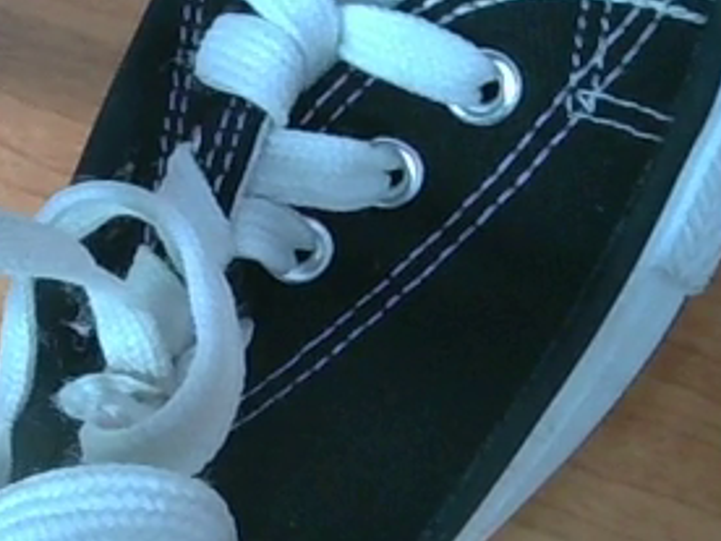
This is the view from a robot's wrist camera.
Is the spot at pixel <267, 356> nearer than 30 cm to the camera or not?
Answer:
yes
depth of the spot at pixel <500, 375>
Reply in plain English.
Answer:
Its depth is about 13.6 cm.
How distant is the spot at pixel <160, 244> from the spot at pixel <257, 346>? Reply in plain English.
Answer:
Roughly 2.4 cm in a straight line.
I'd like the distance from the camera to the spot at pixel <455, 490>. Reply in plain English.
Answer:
I'd say 13.7 cm.
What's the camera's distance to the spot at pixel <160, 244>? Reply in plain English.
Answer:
Close to 12.8 cm.
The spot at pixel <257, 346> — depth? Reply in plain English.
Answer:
14.5 cm from the camera.
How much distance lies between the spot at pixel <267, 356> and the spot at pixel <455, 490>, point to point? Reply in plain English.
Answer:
About 3.1 cm apart.
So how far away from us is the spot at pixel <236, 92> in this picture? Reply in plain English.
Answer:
The camera is 12.9 cm from the spot at pixel <236, 92>.
